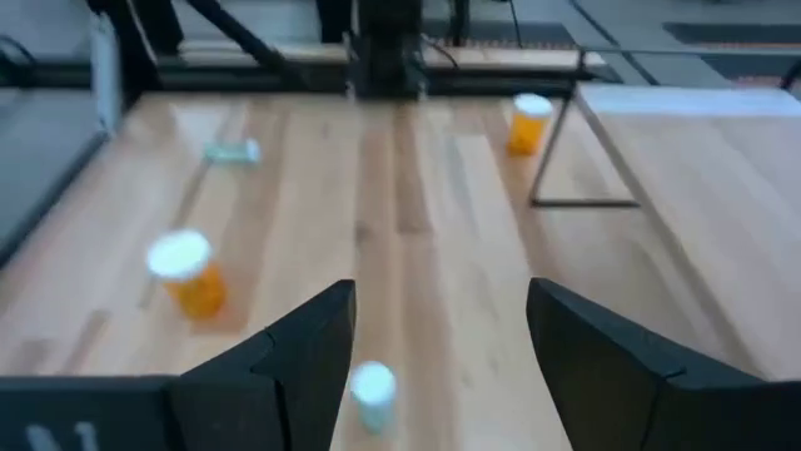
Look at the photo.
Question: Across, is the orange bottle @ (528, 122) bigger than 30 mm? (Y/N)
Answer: Y

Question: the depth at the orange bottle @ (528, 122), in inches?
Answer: 19.6 in.

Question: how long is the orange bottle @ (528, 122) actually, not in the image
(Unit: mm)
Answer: Somewhere around 76 mm.

